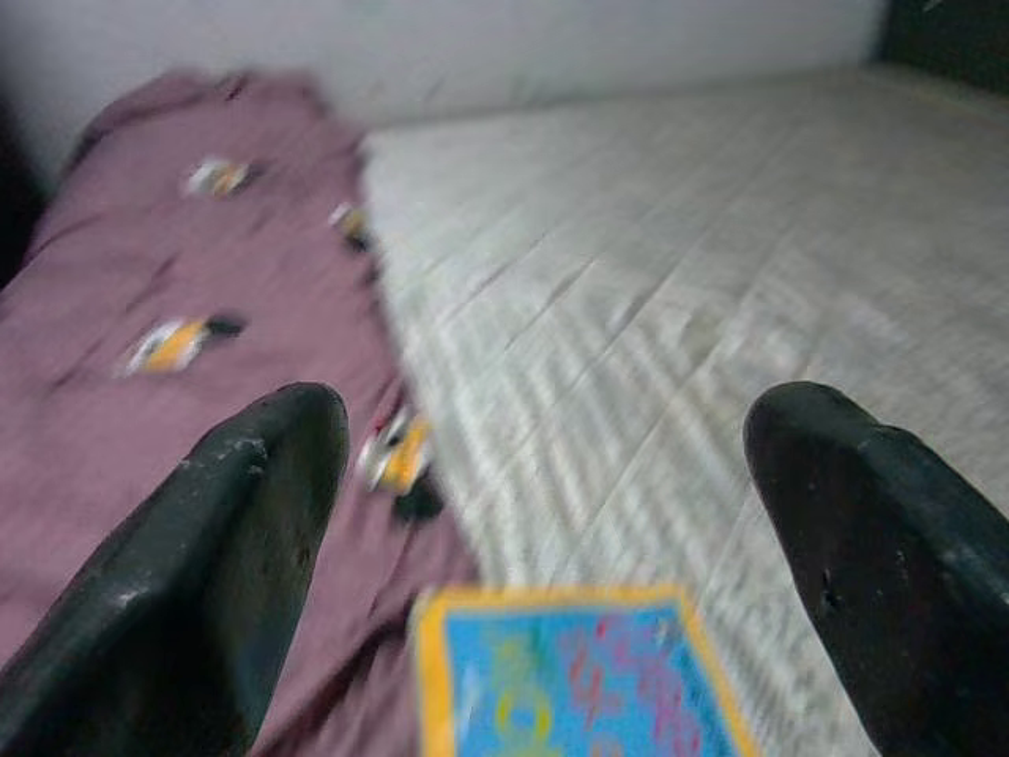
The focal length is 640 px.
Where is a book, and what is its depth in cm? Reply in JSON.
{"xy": [576, 671], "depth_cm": 36.6}
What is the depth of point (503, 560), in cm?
46.4
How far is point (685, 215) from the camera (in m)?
0.90
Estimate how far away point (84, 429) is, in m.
0.57
